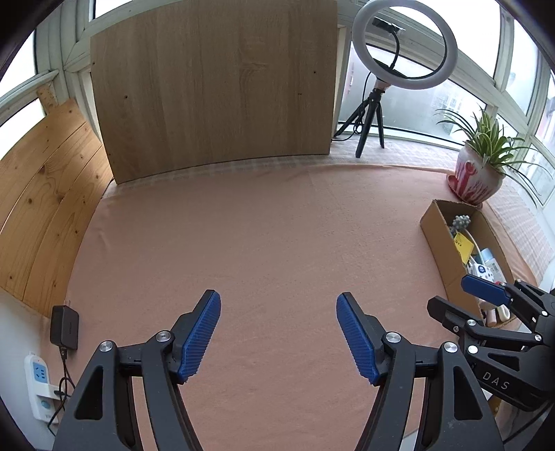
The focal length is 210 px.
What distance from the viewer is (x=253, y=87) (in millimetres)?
360

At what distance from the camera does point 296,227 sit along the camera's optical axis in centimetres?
34.5

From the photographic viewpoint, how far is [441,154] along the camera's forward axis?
24.13 inches

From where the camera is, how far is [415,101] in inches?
21.13

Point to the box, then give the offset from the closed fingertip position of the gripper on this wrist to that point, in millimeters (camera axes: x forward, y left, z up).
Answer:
[437, 236], offset (173, -280, 35)

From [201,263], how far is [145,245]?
117 millimetres

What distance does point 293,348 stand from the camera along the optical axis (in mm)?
230

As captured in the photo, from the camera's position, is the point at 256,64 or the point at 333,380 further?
the point at 256,64

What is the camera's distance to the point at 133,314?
0.24 m

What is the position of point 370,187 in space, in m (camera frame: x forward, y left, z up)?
(0.424, -0.197, 0.107)

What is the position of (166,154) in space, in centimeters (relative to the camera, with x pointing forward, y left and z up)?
(41.3, 25.8, 18.8)

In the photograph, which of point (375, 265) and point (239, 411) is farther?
point (375, 265)

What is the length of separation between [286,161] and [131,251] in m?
0.37

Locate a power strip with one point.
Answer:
(40, 388)

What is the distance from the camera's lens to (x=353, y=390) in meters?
0.20

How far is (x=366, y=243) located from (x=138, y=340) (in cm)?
37.5

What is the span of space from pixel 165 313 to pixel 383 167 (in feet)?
1.82

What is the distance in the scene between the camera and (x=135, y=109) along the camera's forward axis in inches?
12.64

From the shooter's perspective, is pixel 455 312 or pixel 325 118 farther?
pixel 325 118
